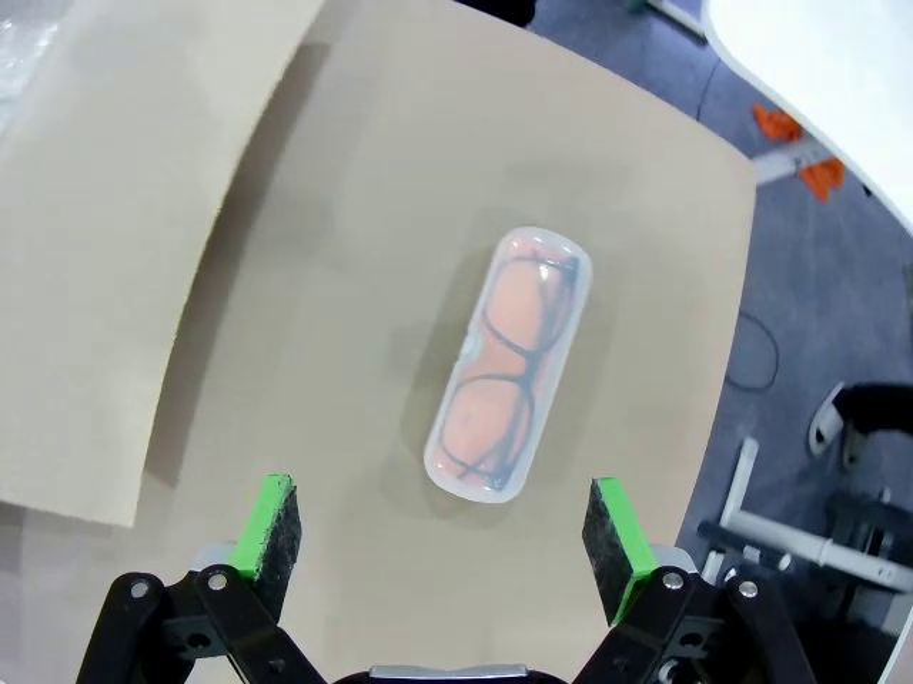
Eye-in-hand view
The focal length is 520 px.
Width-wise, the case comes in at 66 millimetres.
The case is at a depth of 316 millimetres.
